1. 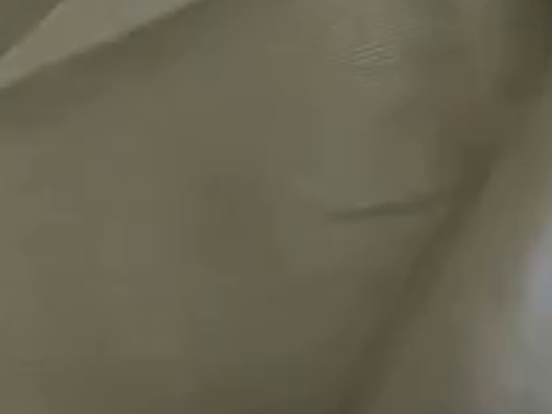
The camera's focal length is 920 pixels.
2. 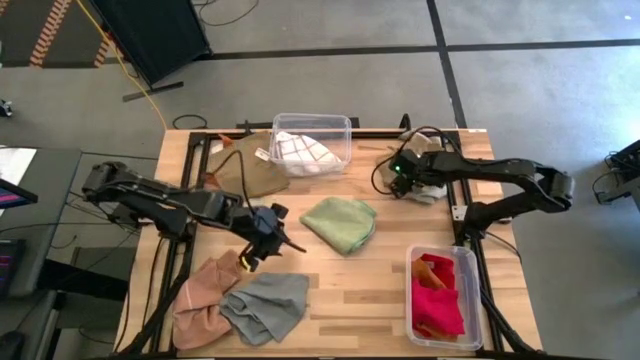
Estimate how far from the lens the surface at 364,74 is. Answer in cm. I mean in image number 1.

11.6cm.

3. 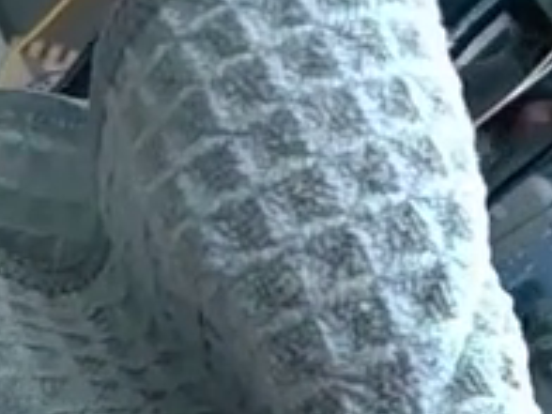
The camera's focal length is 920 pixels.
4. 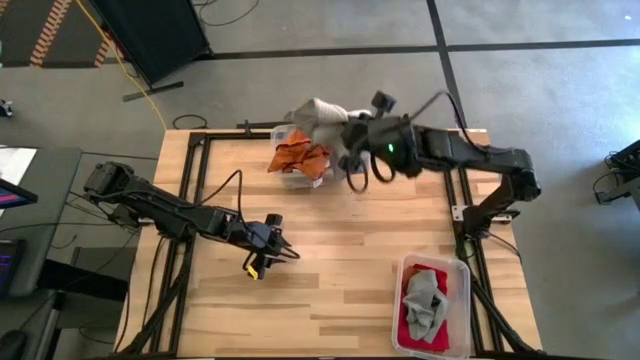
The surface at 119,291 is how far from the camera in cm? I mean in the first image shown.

12.3cm.

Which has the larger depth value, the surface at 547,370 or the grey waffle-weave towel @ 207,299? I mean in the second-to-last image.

The surface at 547,370.

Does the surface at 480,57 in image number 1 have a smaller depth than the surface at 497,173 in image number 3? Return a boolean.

True

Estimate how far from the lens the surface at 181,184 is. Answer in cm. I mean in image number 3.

10.7cm.

